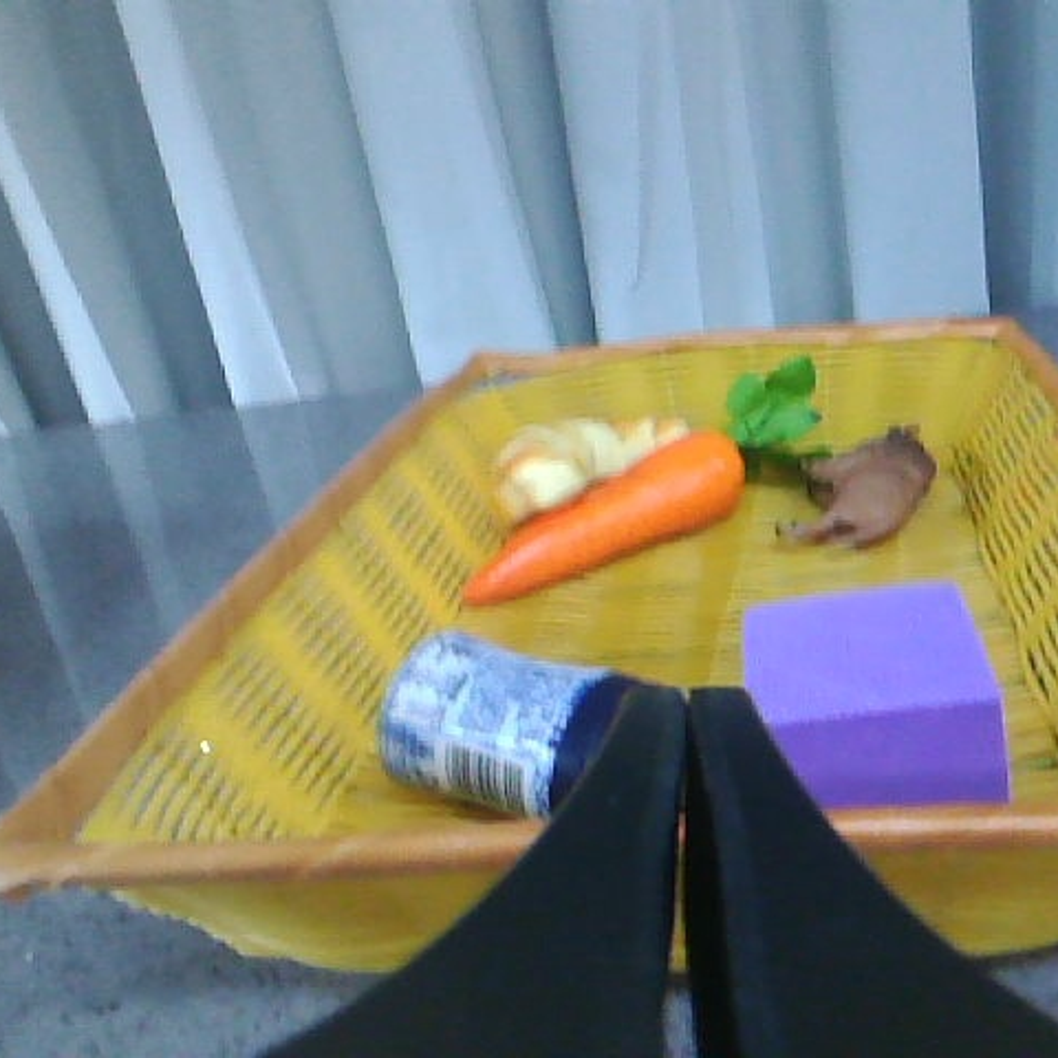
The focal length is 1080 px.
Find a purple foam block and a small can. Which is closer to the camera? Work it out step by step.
Purple foam block: pixel (876, 693), depth: about 25.9 cm
Small can: pixel (488, 726), depth: about 29.6 cm
Compare the depths: 25.9 < 29.6
Closer: purple foam block
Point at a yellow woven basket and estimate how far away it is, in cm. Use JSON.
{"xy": [230, 799], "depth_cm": 29.4}
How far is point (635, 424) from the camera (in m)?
0.52
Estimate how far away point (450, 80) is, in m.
0.69
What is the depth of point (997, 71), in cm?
69.6
